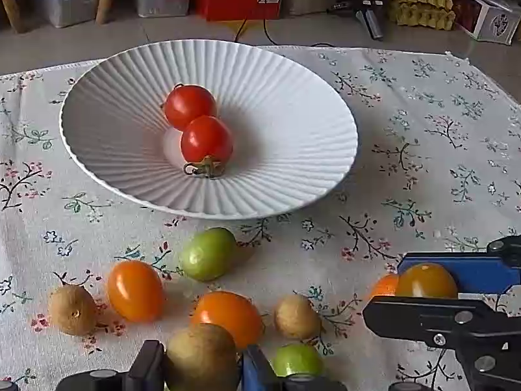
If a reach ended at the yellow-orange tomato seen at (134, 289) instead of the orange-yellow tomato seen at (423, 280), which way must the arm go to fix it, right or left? Right
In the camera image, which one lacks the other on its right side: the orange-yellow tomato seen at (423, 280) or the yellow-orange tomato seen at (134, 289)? The orange-yellow tomato
